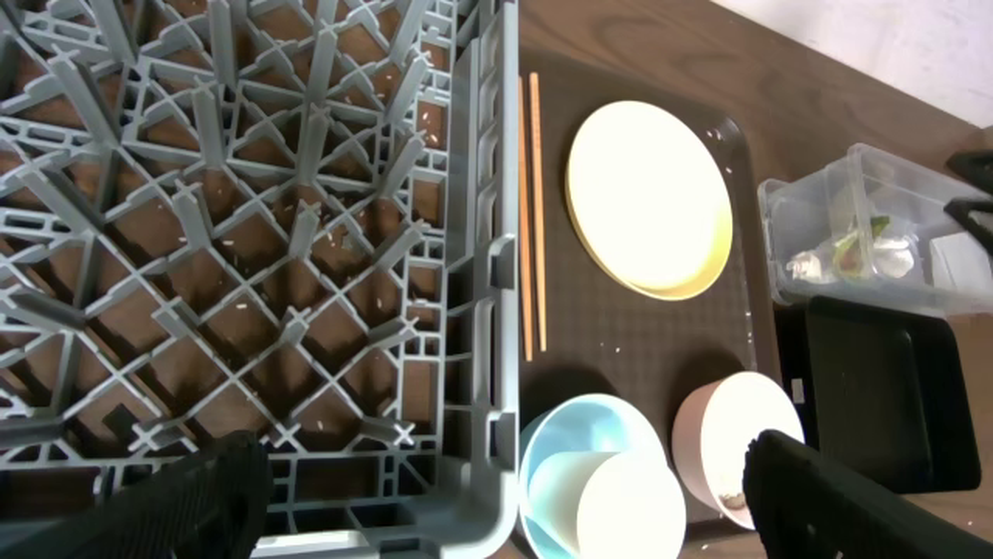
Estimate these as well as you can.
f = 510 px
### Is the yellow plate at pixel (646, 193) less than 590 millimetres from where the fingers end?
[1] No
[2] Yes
[2]

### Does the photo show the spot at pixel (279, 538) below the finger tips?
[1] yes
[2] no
[1]

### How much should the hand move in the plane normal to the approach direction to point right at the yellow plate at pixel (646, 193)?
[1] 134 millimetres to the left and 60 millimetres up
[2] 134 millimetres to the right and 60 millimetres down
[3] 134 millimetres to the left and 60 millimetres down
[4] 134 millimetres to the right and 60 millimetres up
[2]

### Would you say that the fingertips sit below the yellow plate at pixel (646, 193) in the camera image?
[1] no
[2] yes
[2]

